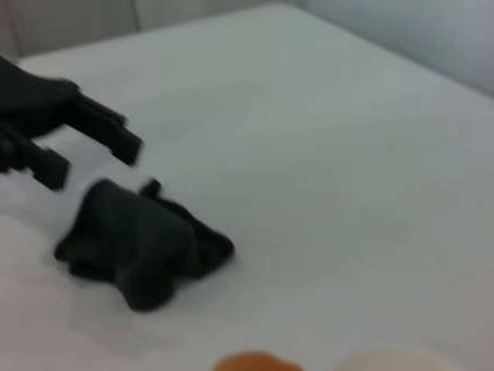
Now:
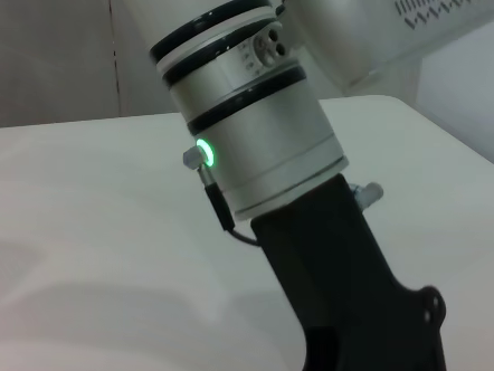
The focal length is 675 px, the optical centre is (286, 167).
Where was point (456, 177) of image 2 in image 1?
[352, 65]
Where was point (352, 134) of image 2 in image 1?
[254, 44]
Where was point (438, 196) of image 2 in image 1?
[337, 83]
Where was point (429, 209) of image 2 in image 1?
[329, 95]
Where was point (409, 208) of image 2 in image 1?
[311, 97]
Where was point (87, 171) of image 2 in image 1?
out of view
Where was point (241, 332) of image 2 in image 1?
hidden
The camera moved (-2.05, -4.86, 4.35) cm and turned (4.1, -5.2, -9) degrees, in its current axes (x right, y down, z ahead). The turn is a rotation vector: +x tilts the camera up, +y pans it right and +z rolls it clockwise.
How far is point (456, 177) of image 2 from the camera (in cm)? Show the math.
In image 1: (352, 65)
Lens distortion: small
With the camera's turn undone = (352, 65) rotated by (-4.1, 5.2, 9) degrees = (425, 129)
Parallax in y = 129 − 177 = -48 px
Pixels from centre = 129 − 167 = -38 px
Depth = (focal length × move down − pixels from centre × move ahead) ÷ parallax = (675 × (-4.86) − (-38) × 4.35) ÷ (-48) = (-3280.5 − (-165.3)) ÷ (-48) = -3115.2 ÷ (-48) = 64.9 cm
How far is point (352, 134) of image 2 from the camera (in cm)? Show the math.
In image 1: (254, 44)
Lens distortion: small
With the camera's turn undone = (254, 44) rotated by (-4.1, 5.2, 9) degrees = (331, 94)
Parallax in y = 94 − 134 = -40 px
Pixels from centre = 94 − 167 = -73 px
Depth = (focal length × move down − pixels from centre × move ahead) ÷ parallax = (675 × (-4.86) − (-73) × 4.35) ÷ (-40) = (-3280.5 − (-317.55)) ÷ (-40) = -2962.95 ÷ (-40) = 74.1 cm
